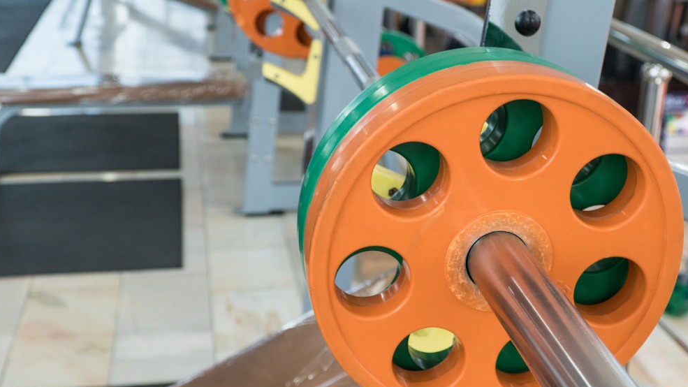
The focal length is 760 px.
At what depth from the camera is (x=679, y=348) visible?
153 inches

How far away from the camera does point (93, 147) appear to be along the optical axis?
4.05m

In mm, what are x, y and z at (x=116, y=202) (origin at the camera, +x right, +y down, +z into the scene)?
(-1034, 43, 3476)

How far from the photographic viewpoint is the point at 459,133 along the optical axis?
55 centimetres

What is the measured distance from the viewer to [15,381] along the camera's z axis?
7.68ft

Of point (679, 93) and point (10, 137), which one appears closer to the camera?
point (10, 137)

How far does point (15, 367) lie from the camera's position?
7.91ft

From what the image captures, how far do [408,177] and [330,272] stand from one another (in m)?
0.17

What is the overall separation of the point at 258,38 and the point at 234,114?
7.86 feet

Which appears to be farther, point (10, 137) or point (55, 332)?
point (10, 137)

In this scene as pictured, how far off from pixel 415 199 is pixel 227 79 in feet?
10.4

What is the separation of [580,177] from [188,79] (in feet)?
10.3

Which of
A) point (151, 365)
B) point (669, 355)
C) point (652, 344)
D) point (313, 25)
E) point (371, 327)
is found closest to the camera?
point (371, 327)

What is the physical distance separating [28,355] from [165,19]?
502cm

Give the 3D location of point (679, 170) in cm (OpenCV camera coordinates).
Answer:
(34, -2, 76)

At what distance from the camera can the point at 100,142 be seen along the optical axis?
4.11 meters

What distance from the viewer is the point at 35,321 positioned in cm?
265

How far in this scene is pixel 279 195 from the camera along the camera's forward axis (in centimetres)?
349

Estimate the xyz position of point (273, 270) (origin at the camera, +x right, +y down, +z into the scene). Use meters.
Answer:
(-0.28, 0.31, 3.07)

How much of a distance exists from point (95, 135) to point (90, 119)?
31 centimetres

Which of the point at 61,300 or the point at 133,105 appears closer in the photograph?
the point at 61,300

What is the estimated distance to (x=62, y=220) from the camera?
130 inches

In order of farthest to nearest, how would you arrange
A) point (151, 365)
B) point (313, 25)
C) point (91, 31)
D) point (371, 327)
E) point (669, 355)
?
point (91, 31) → point (669, 355) → point (151, 365) → point (313, 25) → point (371, 327)
